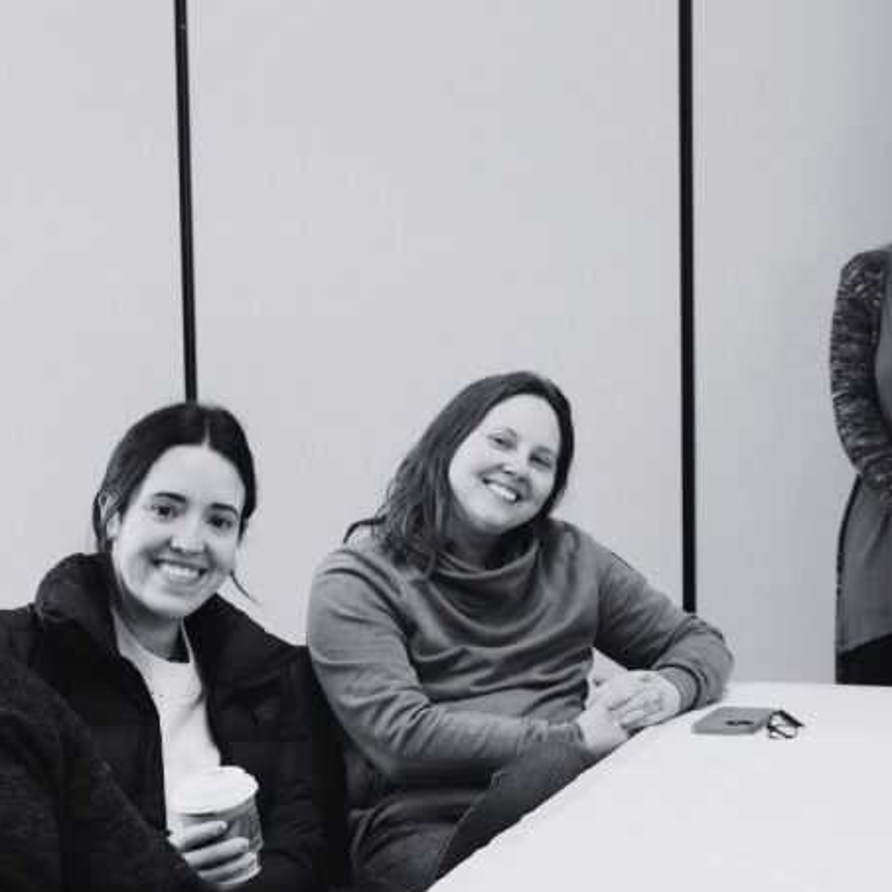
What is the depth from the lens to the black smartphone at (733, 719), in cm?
299.6
